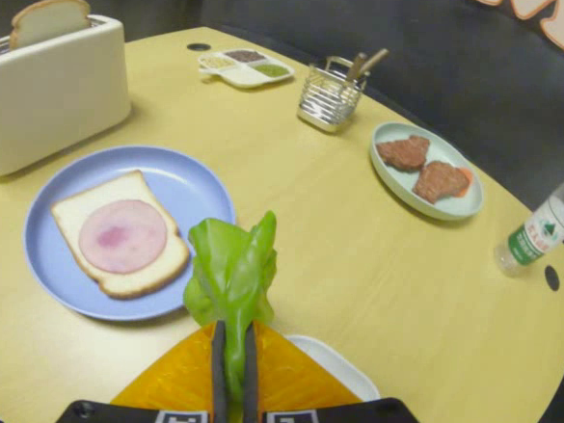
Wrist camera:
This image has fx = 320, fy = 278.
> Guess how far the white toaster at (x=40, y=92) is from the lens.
23.2 cm
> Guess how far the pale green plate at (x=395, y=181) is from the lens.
39.1 cm
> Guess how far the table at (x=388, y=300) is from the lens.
30.8 cm
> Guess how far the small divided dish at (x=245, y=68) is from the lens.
52.6 cm
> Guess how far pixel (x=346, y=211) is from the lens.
37.4 cm
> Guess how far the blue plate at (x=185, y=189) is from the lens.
31.8 cm
